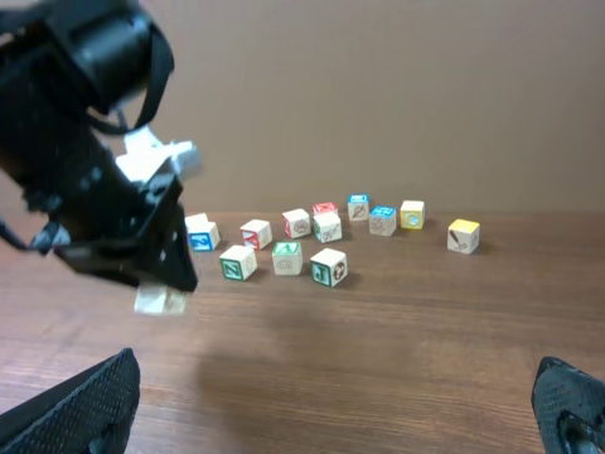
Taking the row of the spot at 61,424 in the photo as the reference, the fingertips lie above it.
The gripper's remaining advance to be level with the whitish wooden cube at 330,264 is 324mm.
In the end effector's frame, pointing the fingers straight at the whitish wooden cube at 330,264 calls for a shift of 9mm left and 156mm down.
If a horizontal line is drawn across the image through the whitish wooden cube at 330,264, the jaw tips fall below it.
